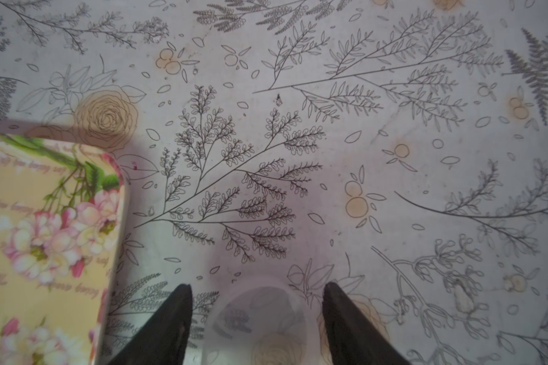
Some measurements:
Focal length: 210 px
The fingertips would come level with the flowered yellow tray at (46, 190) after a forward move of 3.9 centimetres.
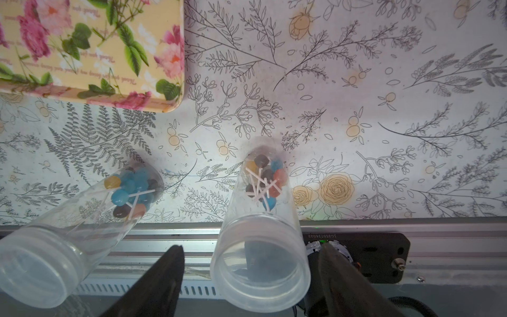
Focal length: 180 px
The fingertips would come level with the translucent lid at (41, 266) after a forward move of 0.7 centimetres.
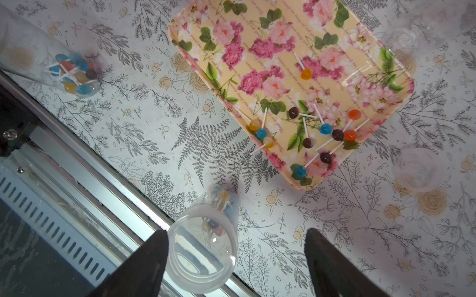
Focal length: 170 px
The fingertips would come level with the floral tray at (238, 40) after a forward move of 22.4 centimetres.
